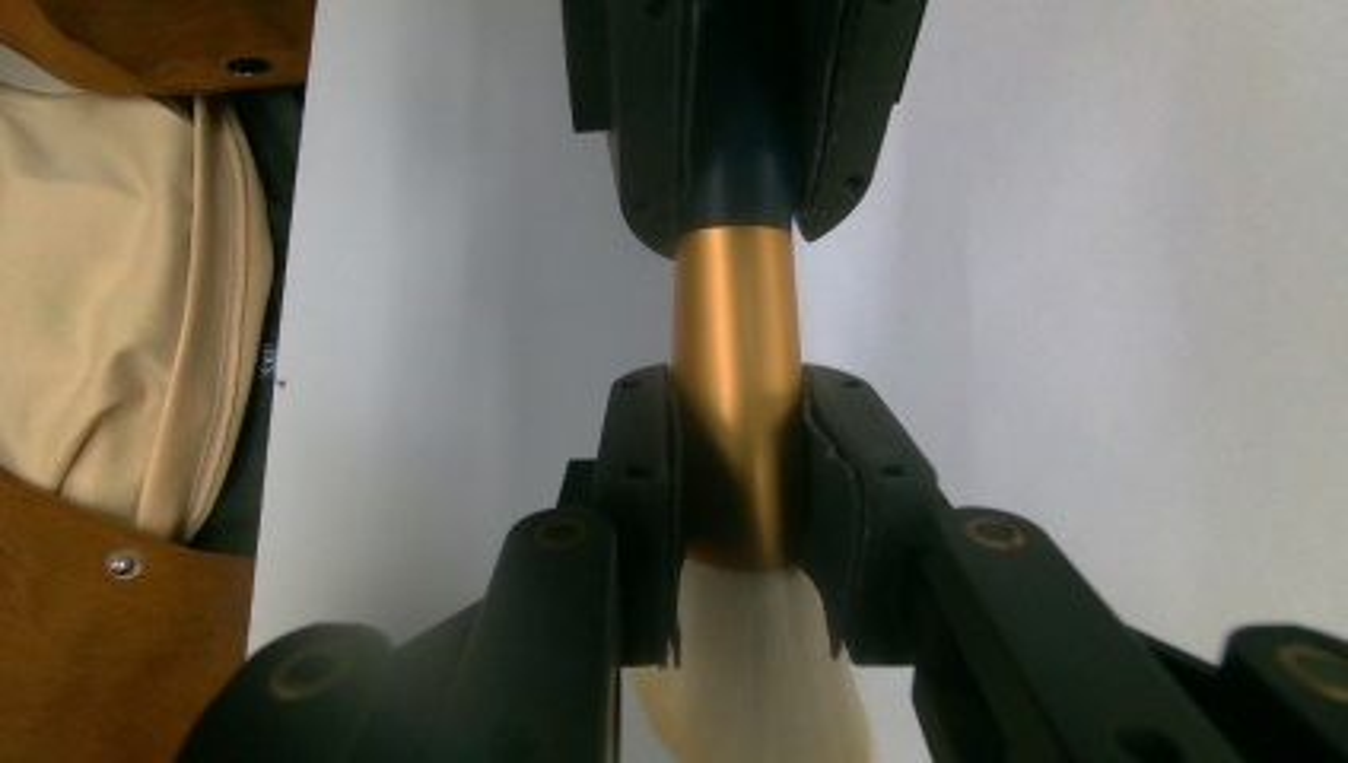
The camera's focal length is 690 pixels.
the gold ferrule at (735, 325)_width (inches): 0.6
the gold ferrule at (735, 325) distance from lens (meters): 0.083
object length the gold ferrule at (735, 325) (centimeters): 4.0
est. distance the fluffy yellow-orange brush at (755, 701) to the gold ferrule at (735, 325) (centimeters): 4.3
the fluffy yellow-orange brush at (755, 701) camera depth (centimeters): 7.8
